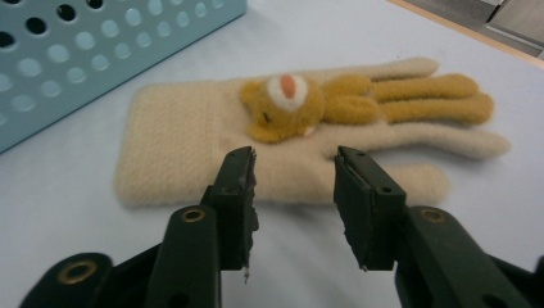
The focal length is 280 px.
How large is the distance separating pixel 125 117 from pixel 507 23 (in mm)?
1394

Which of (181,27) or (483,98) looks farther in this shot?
(181,27)

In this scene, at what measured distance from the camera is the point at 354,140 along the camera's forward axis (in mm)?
136

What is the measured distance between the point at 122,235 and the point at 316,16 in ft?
0.658

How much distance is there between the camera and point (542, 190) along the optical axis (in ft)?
0.453

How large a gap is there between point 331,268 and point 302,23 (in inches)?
6.93

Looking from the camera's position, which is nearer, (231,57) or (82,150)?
(82,150)

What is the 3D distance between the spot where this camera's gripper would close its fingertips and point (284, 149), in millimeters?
21

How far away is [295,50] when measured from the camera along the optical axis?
198 millimetres

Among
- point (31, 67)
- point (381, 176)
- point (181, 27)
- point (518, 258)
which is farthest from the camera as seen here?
point (181, 27)

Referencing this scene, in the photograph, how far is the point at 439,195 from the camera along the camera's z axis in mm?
129

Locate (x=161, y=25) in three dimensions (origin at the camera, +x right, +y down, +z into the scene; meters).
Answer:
(-0.071, -0.083, 0.178)

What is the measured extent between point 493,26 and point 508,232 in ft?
4.351

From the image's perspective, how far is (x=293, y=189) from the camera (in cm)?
12.1

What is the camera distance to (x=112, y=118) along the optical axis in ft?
0.562

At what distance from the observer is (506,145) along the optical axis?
0.139 m

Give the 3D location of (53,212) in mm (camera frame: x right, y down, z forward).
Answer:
(-111, 30, 141)

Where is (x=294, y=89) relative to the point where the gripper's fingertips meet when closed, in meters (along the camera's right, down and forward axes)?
(0.002, -0.037, 0.019)

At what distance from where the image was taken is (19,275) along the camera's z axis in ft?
0.413

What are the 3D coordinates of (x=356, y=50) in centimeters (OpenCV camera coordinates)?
(6.0, -7.3, 19.6)

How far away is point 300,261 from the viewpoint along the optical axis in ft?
0.408

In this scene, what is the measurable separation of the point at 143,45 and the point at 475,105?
0.198 m

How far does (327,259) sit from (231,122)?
8.0 cm

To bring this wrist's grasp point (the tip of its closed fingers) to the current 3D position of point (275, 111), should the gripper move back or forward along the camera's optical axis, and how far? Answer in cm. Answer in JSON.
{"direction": "forward", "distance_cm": 2.1}

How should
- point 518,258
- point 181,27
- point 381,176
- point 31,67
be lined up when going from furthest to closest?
point 181,27, point 31,67, point 518,258, point 381,176

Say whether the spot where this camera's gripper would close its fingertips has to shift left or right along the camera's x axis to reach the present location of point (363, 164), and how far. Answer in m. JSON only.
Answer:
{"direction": "right", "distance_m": 0.020}

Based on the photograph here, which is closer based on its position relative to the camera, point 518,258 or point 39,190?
point 518,258
